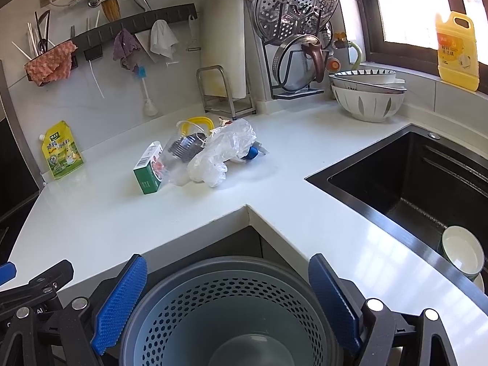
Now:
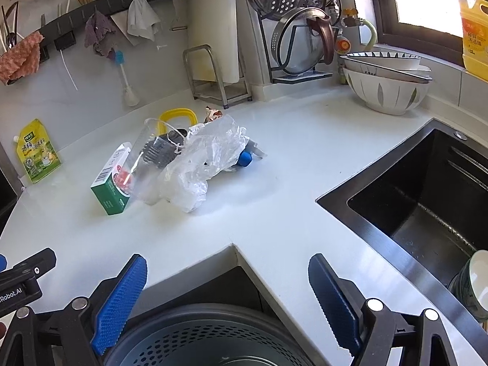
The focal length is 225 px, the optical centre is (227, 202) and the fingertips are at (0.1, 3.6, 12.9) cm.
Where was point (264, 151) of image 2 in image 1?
[267, 149]
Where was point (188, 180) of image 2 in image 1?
[216, 161]
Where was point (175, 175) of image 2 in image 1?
[204, 159]
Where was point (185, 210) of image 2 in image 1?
[211, 185]
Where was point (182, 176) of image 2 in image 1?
[211, 158]
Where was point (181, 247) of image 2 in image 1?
[209, 208]
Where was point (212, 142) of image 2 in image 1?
[233, 135]
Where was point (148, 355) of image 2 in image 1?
[171, 311]
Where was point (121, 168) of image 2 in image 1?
[156, 158]
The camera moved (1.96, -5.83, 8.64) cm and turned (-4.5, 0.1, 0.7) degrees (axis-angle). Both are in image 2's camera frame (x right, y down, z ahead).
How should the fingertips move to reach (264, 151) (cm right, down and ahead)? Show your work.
Match in image 1: (267, 149)
Lens distortion: too large to triangulate
Estimated depth ≈ 31.6 cm
Right of the camera ≈ 5.4 cm
Down from the camera ≈ -7.3 cm
From the fingertips = (right, down, depth) − fingertips = (5.4, -7.3, 31.6) − (0.1, 3.6, 12.9) = (5.3, -10.9, 18.7) cm
Would closing now pinch that exact spot? no
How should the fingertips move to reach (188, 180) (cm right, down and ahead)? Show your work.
Match in image 1: (216, 161)
Lens distortion: small
Corrected for the turn = (216, 161) rotated by (4.5, -0.1, -0.7) degrees = (215, 143)
Parallax in y = 143 − 180 = -37 px
Pixels from centre = 143 − 202 = -59 px
Depth = (focal length × move down − pixels from centre × move ahead) ÷ parallax = (225 × (-5.83) − (-59) × 8.64) ÷ (-37) = (-1311.75 − (-509.76)) ÷ (-37) = -801.99 ÷ (-37) = 21.7 cm
Right of the camera = (x − centre x) × depth ÷ focal length = (188 − 227) × 21.7 ÷ 225 = -3.8 cm
Down from the camera = (y − centre y) × depth ÷ focal length = (180 − 202) × 21.7 ÷ 225 = -2.1 cm
From the fingertips = (right, down, depth) − fingertips = (-3.8, -2.1, 21.7) − (0.1, 3.6, 12.9) = (-3.9, -5.7, 8.8) cm
Would closing now pinch that exact spot? no
